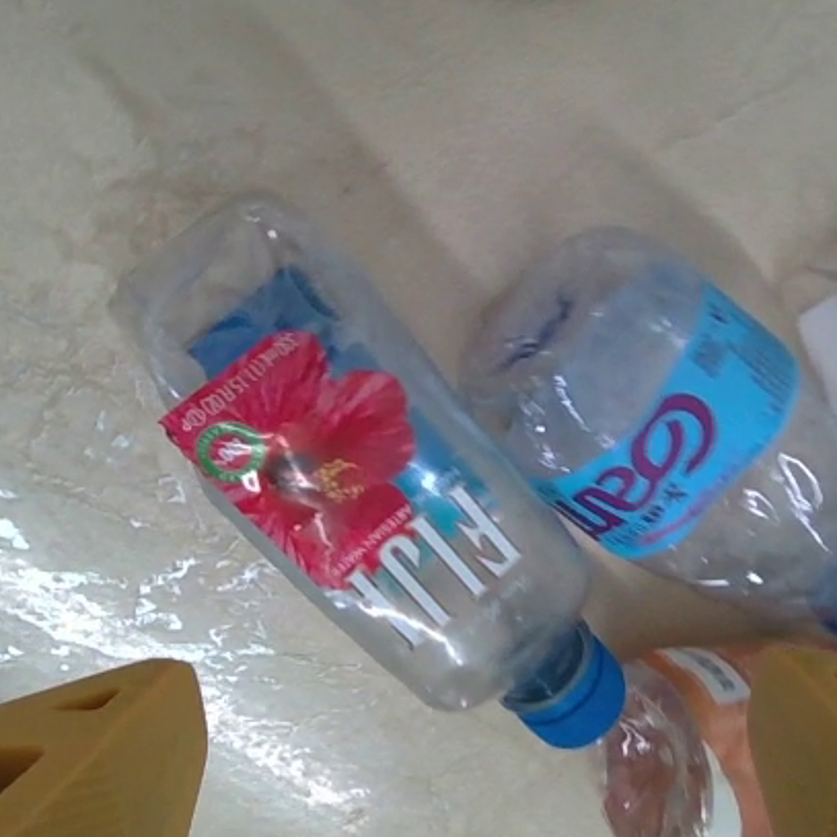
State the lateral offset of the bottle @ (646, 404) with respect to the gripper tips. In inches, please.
right: 1.6
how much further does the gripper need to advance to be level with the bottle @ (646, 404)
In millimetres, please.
96
